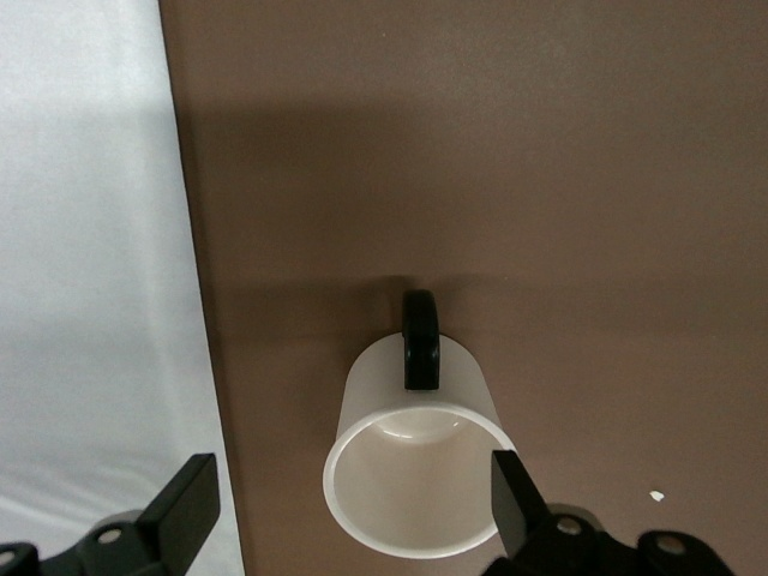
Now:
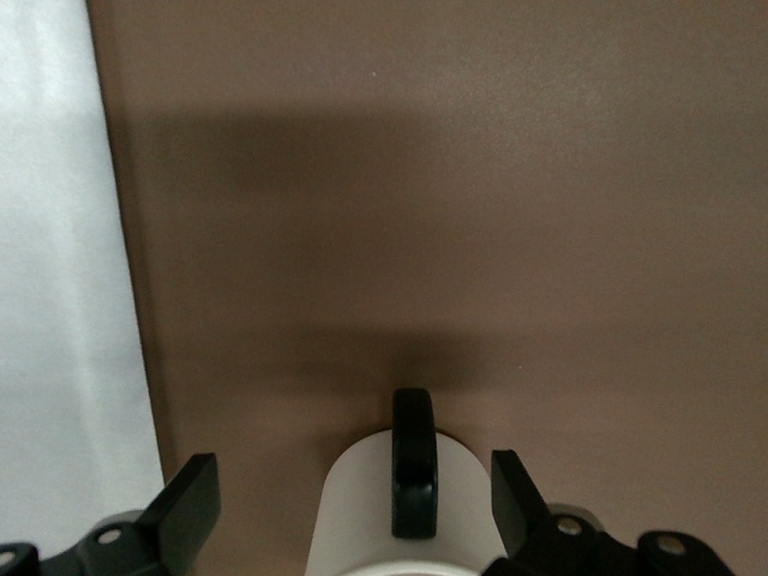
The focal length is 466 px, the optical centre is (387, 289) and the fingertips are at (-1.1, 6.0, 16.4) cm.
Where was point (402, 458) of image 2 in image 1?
[412, 332]
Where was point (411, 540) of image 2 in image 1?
[419, 391]
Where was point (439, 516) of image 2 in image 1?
[441, 379]
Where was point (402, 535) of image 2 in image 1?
[413, 388]
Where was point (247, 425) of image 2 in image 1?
[284, 338]
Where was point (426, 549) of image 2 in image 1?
[432, 395]
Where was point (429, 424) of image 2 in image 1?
[432, 311]
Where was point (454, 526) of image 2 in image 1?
[453, 385]
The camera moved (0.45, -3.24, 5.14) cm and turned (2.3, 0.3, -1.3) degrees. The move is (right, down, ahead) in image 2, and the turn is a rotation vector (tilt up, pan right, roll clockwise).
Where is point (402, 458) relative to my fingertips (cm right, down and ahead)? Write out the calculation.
Same point in image 1: (412, 332)
Lens distortion: small
Without the rotation = (412, 332) rotated by (-2.3, -0.3, 1.3) degrees = (408, 351)
Disparity in y = 351 - 458 = -107 px
Pixels from centre = 351 - 289 = 62 px
Depth = (focal length · move down - pixels from centre · move ahead) / disparity = (466 · (-3.24) - 62 · 5.14) / (-107) = (-1509.84 - 318.68) / (-107) = -1828.52 / (-107) = 17.1 cm
Right of the camera = (x - centre x) · depth / focal length = (402 - 387) · 17.1 / 466 = 0.6 cm
Down from the camera = (y - centre y) · depth / focal length = (458 - 289) · 17.1 / 466 = 6.2 cm
From the fingertips = (right, down, depth) - fingertips = (0.6, 6.2, 17.1) - (-1.1, 6.0, 16.4) = (1.7, 0.2, 0.7) cm
Between the fingers? maybe
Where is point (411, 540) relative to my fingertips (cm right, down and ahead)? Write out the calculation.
Same point in image 1: (419, 391)
Lens distortion: small
Without the rotation = (419, 391) rotated by (-2.3, -0.3, 1.3) degrees = (414, 411)
Disparity in y = 411 - 540 = -129 px
Pixels from centre = 411 - 289 = 122 px
Depth = (focal length · move down - pixels from centre · move ahead) / disparity = (466 · (-3.24) - 122 · 5.14) / (-129) = (-1509.84 - 627.08) / (-129) = -2136.92 / (-129) = 16.6 cm
Right of the camera = (x - centre x) · depth / focal length = (411 - 387) · 16.6 / 466 = 0.9 cm
Down from the camera = (y - centre y) · depth / focal length = (540 - 289) · 16.6 / 466 = 8.9 cm
From the fingertips = (right, down, depth) - fingertips = (0.9, 8.9, 16.6) - (-1.1, 6.0, 16.4) = (2.0, 2.9, 0.2) cm
Between the fingers? no
